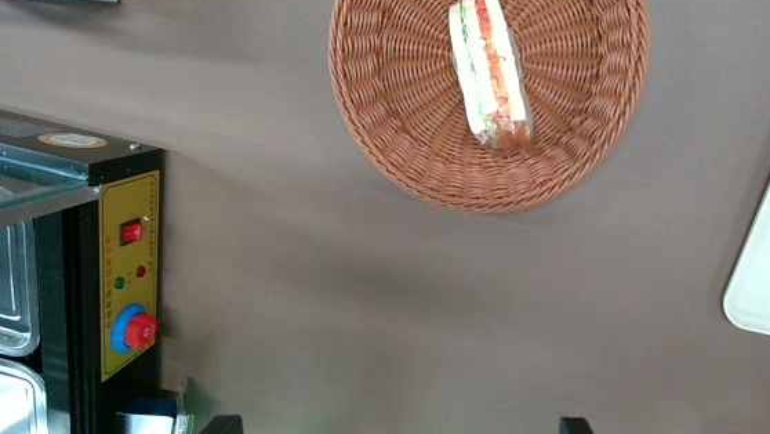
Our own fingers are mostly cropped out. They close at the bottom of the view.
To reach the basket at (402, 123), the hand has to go left.
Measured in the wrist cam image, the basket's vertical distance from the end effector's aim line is 12.0 cm up.
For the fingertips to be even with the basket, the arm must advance 42.3 cm.
